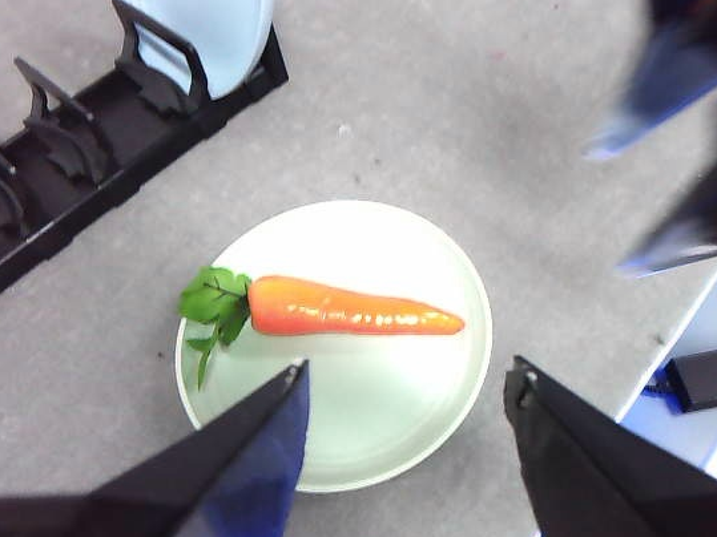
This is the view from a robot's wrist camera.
After a horizontal flip of this photo, the carrot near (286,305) would be on which side of the gripper: left or right? -> Right.
Would you agree or disagree that, from the camera's view, the carrot is not on the gripper's left? -> Disagree.
